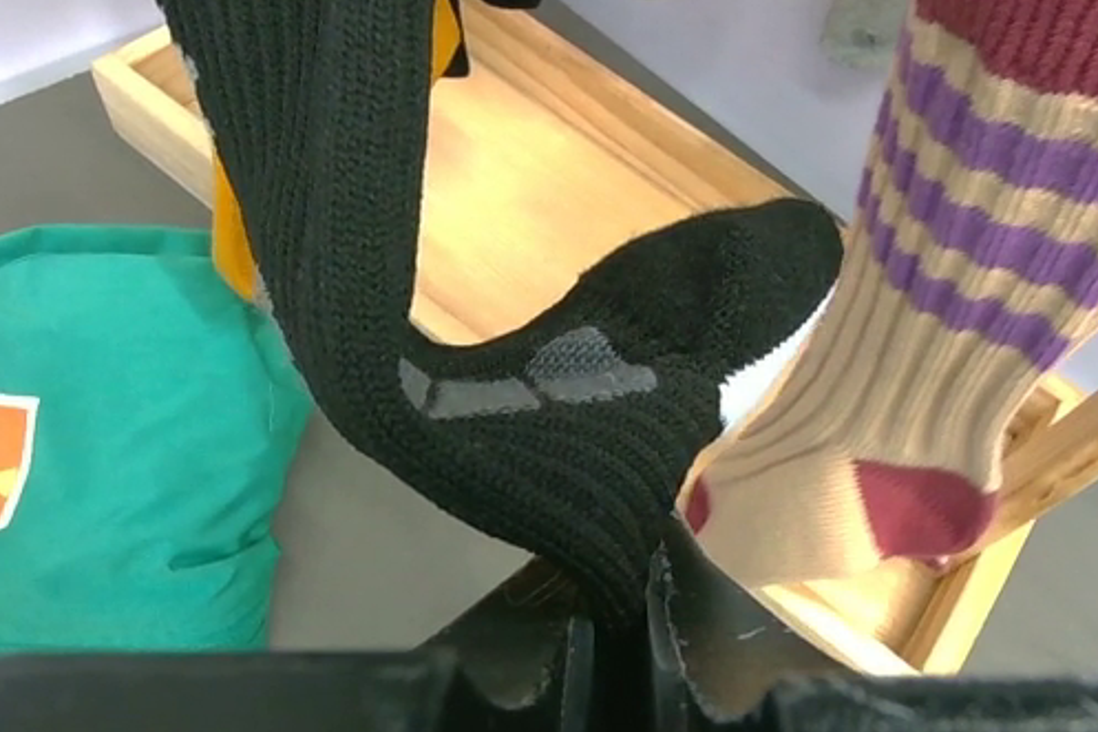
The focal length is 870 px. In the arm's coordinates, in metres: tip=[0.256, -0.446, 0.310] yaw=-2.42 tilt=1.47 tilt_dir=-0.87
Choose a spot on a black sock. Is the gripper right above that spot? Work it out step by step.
Black sock: at (553, 434)
Going straight down, the gripper lands at: (622, 508)
Offset right in the picture: about -0.019 m
Offset up in the picture: about -0.020 m (measured in the arm's xy plane; from this camera angle, the point appears above the landing spot)
Picture right, in the arm's axes = (cos(yaw), sin(yaw)) = (cos(-2.42), sin(-2.42)) = (-0.751, -0.661)
Picture up, in the arm's axes = (-sin(yaw), cos(yaw)) = (0.661, -0.751)
Move = offset right * picture right + offset up * picture up = -0.019 * (-0.751, -0.661) + (-0.020) * (0.661, -0.751) = (0.001, 0.028) m
New position = tip + move = (0.256, -0.446) + (0.001, 0.028) = (0.257, -0.418) m
Length of the move = sqrt(0.001^2 + 0.028^2) = 0.028 m
Lined up (within 0.02 m)? 0.028 >= 0.02, so no
